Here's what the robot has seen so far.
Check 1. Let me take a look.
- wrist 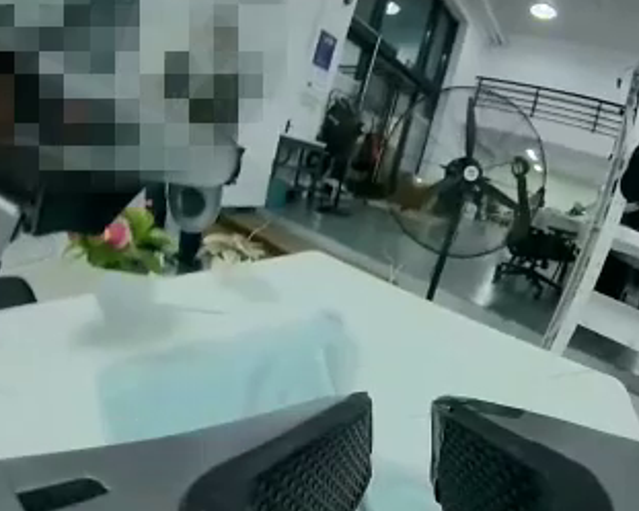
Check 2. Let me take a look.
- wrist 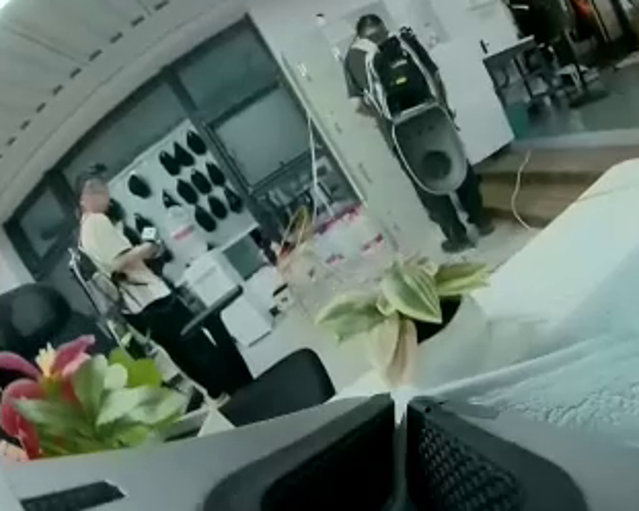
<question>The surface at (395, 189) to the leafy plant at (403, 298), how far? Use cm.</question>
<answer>About 237 cm</answer>
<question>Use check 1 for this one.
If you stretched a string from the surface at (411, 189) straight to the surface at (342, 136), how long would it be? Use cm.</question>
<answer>About 274 cm</answer>
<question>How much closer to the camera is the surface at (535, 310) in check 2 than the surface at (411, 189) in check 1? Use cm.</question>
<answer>118 cm</answer>
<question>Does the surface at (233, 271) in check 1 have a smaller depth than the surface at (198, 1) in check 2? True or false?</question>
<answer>True</answer>
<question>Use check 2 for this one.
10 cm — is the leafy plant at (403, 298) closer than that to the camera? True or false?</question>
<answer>False</answer>
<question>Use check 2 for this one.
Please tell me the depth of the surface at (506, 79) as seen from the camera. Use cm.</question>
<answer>About 239 cm</answer>
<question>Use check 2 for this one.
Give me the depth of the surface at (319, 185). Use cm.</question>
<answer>About 301 cm</answer>
